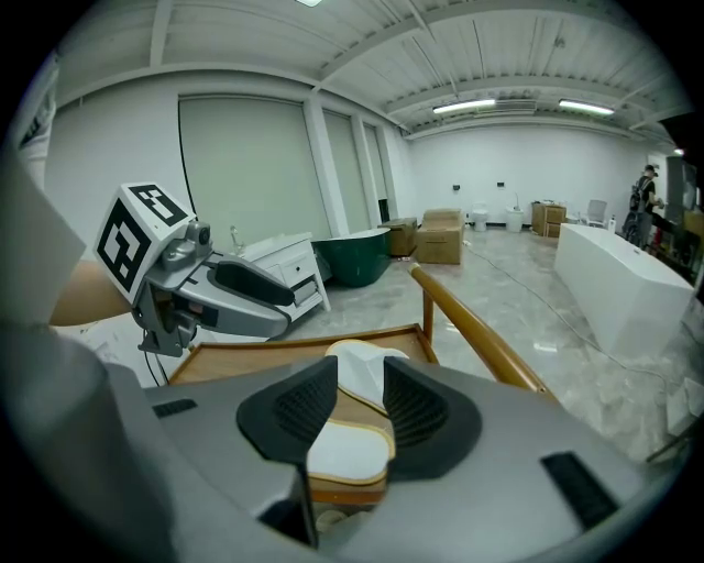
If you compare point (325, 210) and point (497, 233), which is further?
point (497, 233)

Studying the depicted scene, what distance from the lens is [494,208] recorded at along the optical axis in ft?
10.420

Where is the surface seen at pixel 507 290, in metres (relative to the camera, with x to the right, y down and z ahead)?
(1.437, 0.129, 1.267)

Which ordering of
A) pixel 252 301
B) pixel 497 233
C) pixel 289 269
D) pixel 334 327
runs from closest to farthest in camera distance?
pixel 252 301, pixel 289 269, pixel 334 327, pixel 497 233

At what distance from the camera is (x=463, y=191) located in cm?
348.4

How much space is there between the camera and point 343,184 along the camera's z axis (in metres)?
2.396

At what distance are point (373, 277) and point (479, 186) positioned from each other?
3744 millimetres

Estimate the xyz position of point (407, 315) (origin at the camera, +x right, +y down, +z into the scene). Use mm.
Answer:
(418, 316, 1341)

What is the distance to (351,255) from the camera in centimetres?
171.1

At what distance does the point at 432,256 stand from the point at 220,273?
7.532 feet

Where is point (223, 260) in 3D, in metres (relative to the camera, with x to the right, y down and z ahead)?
(-0.146, -0.019, 0.152)

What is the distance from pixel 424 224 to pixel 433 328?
1.618 metres

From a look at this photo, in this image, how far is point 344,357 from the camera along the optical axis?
289 mm

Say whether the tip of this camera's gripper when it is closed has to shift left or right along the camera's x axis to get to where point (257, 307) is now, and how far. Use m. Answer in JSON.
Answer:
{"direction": "left", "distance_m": 0.079}

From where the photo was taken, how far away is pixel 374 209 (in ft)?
9.470

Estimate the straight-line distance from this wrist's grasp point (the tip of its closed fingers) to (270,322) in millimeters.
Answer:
73

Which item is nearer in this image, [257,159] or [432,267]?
[257,159]

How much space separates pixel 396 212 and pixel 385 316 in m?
2.819

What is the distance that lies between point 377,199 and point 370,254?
6.238ft

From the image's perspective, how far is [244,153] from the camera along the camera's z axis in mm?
1273

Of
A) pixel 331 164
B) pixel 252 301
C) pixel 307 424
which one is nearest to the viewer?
pixel 307 424

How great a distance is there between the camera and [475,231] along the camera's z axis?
3.276 meters

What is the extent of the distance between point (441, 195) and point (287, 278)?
172.83 inches

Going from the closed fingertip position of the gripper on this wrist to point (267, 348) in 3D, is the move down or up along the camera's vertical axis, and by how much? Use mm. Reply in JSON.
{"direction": "down", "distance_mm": 124}

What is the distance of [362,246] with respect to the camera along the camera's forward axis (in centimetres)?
169.0

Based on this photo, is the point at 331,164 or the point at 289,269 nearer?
the point at 289,269

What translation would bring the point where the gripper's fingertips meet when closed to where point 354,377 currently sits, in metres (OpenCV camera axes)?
(0.002, 0.114, 0.145)
